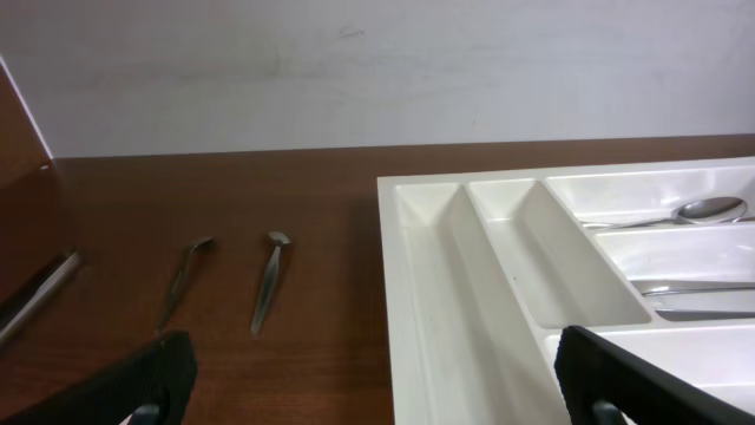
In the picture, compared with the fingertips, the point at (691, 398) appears lower.
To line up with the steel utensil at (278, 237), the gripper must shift left.
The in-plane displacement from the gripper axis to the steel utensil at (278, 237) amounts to 11 cm left and 13 cm down.
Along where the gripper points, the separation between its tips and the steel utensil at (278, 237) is 29 cm.
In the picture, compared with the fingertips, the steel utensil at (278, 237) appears higher.
